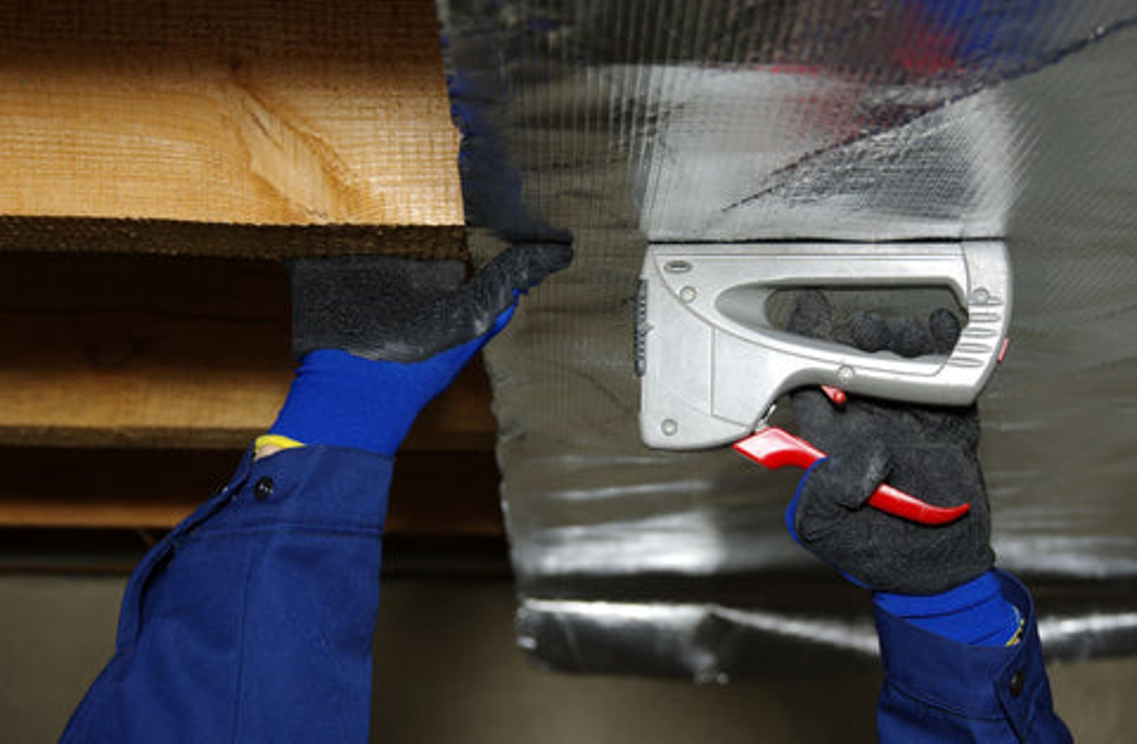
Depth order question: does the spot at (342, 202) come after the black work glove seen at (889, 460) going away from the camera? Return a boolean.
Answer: false
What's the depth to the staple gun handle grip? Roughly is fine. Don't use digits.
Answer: fifty-two centimetres
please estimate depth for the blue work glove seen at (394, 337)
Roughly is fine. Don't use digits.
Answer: fifty-three centimetres
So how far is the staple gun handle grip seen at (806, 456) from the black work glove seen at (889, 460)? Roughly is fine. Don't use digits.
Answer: four centimetres
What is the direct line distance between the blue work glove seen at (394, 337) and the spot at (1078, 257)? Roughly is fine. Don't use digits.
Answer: thirty-two centimetres
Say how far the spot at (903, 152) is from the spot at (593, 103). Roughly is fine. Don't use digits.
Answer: thirteen centimetres
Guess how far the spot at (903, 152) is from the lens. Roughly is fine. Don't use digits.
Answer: forty-four centimetres
